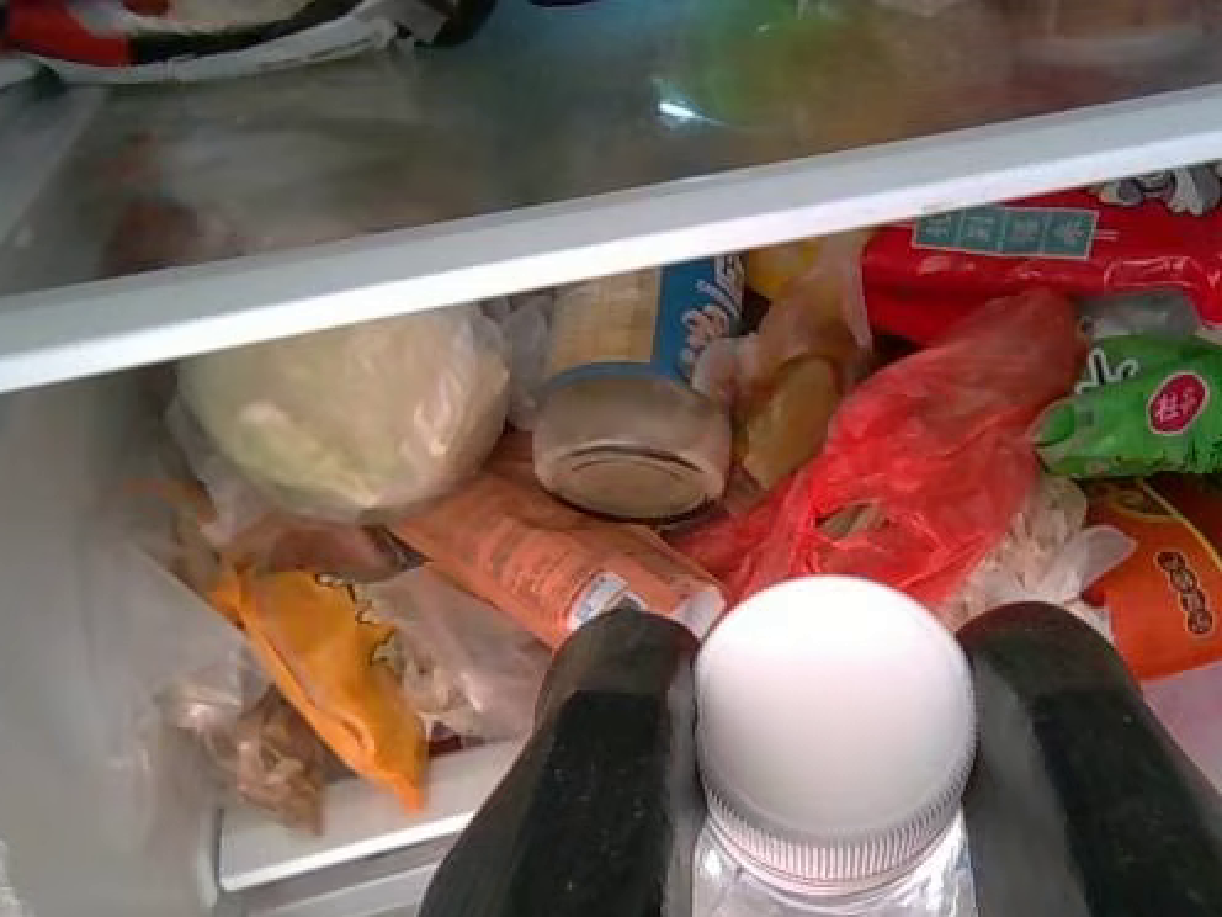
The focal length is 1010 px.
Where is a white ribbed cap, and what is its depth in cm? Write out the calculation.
Pixel: (833, 688)
Edges: (830, 577), (841, 885)
Apparent span = √((841 − 830)² + (885 − 577)²) = 308 px
Actual span ≈ 2.8 cm
Distance = focal length × actual span / apparent span = 1010 × 2.8 / 308 = 9.2 cm
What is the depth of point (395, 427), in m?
0.364
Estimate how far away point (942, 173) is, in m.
0.254
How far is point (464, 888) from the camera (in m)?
0.063
